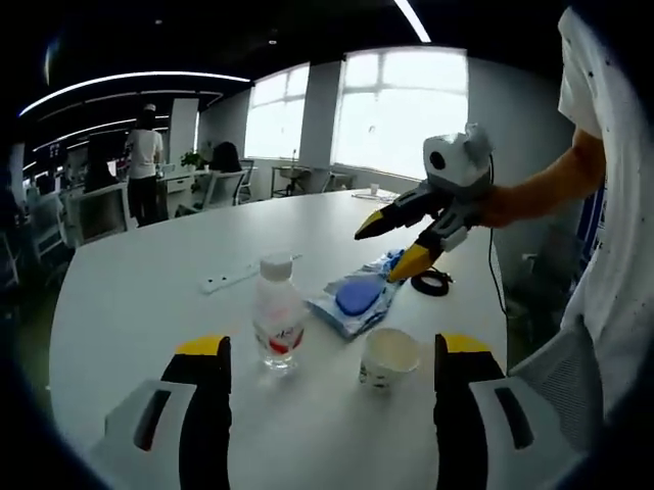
The bottle seen at (276,325) is at a depth of 20.7 centimetres.
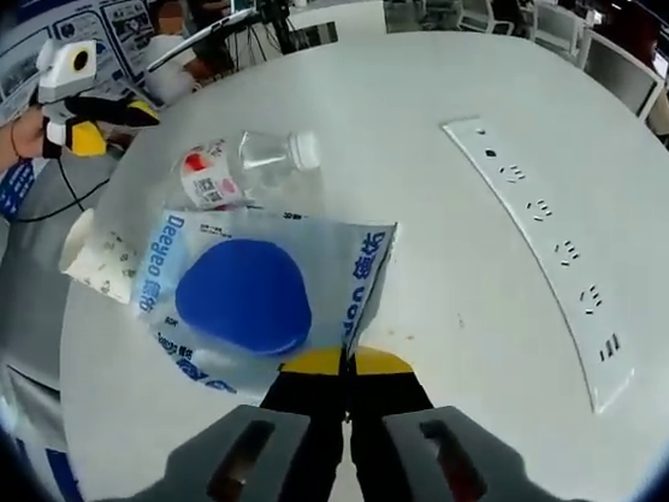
The bottle seen at (237,170) is at a depth of 17.9 centimetres.
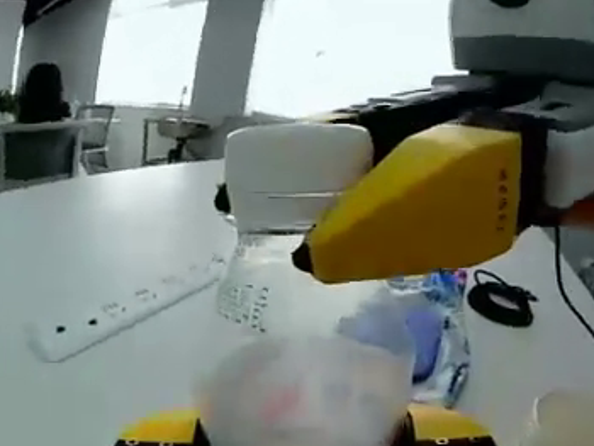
The paper cup seen at (571,436) is at a depth of 12.4 centimetres.
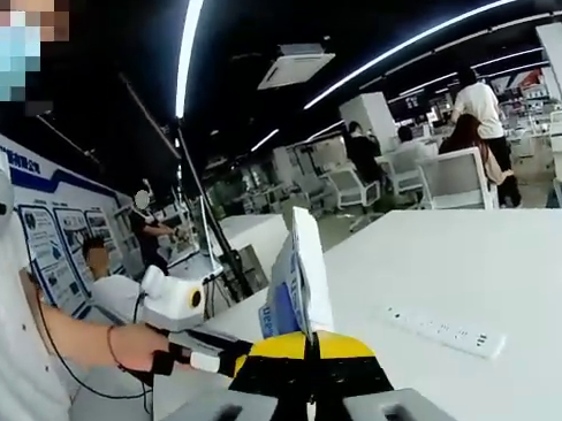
The white power strip seen at (442,331) is at a depth of 32.4 centimetres.
